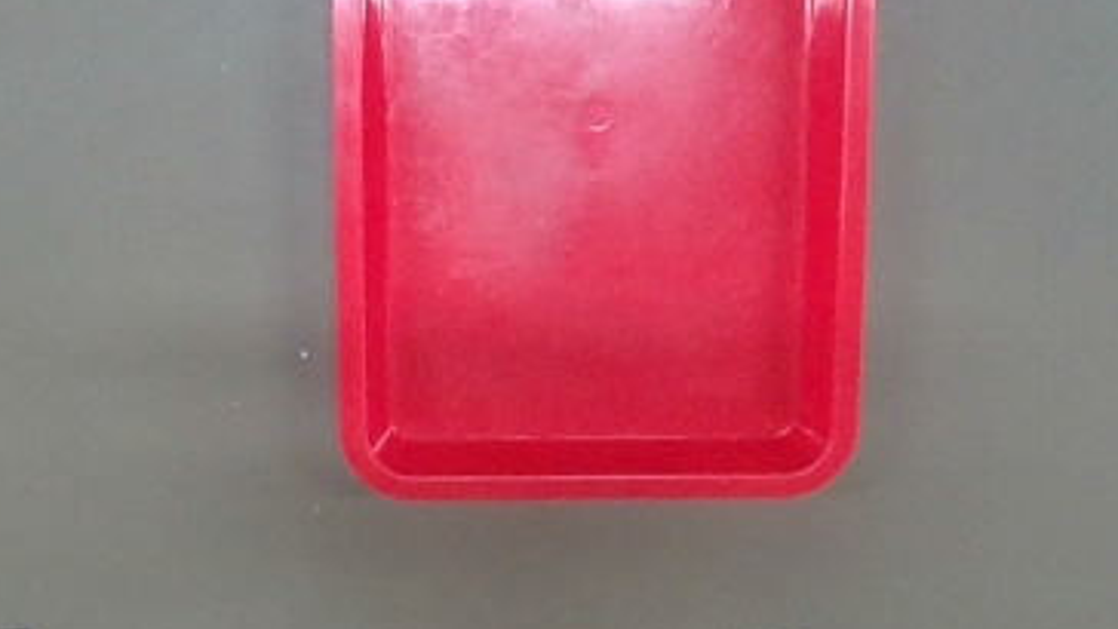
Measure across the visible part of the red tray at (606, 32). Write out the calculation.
True span ≈ 26.0 cm
Edges: (339, 165), (864, 165)
Apparent span = 864 - 339 = 525 px
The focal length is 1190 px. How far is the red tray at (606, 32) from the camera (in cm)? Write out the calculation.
Distance = focal length * true span / apparent span = 1190 * 26.0 / 525 = 58.9 cm
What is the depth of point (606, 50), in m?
0.61
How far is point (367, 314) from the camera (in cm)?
59.8
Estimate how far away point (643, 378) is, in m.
0.63
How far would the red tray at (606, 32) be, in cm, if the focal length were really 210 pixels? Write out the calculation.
Distance = focal length * true span / apparent span = 210 * 26.0 / 525 = 10.4 cm
